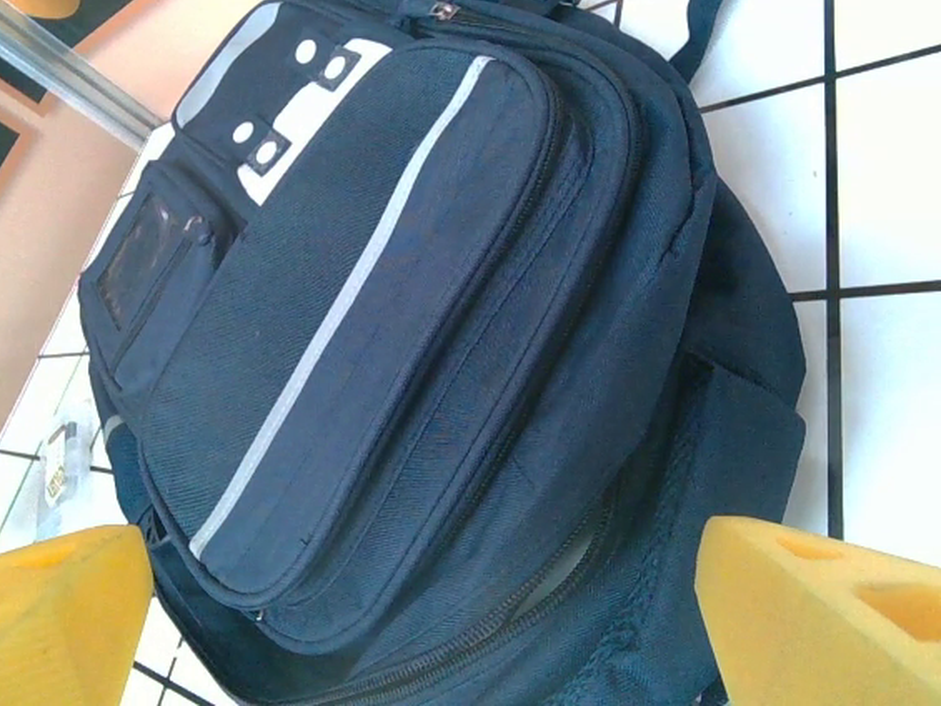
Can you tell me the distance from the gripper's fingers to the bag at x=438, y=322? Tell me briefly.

approx 4.8 inches

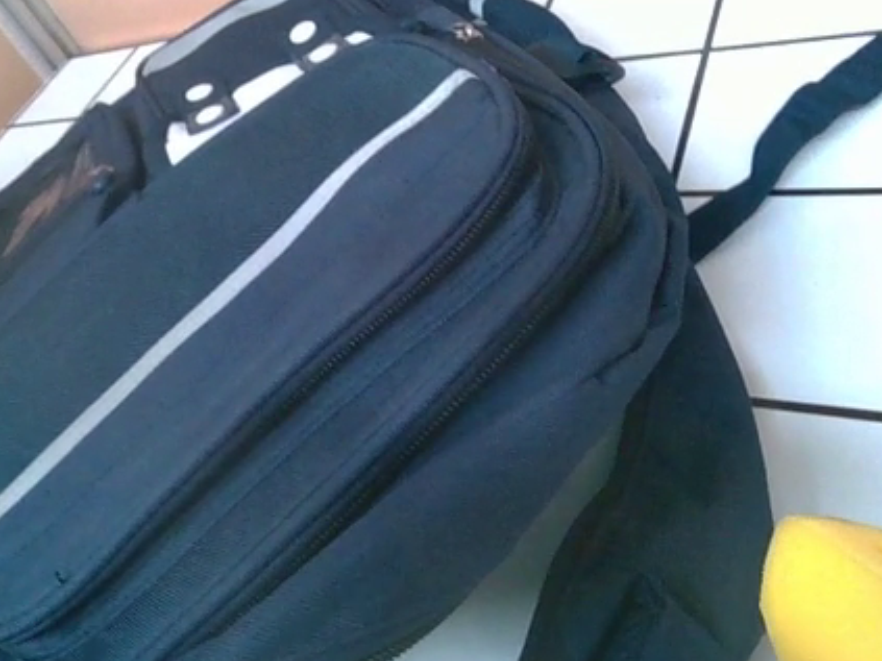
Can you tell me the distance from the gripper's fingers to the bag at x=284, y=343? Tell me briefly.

approx 5.3 inches

